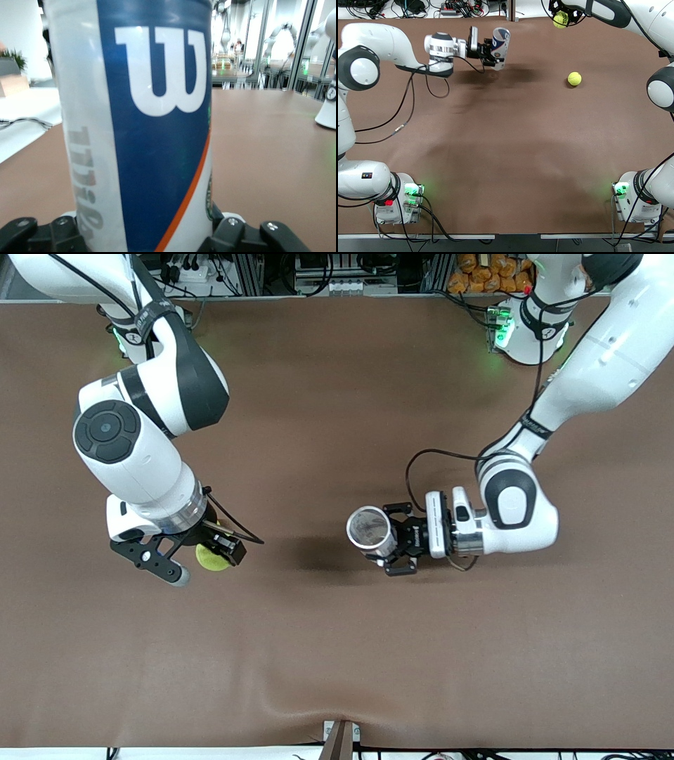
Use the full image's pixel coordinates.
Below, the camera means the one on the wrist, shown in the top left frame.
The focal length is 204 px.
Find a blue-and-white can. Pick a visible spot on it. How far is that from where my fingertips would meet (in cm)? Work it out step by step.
Where the fingertips would meet: pixel (156, 205), depth ≈ 16.4 cm
Blue-and-white can: pixel (153, 131), depth ≈ 7.3 cm
Ahead = object depth - fingertip depth = 7.3 - 16.4 = -9.1 cm
Right of the fingertips ≈ 0.4 cm
Down from the fingertips ≈ -6.1 cm
Distance = sqrt(ahead^2 + right^2 + down^2) = sqrt((-9.1)^2 + 0.4^2 + (-6.1)^2) = 11.0 cm
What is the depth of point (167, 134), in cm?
7.5
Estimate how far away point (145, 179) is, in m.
0.076
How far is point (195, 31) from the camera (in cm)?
7.2
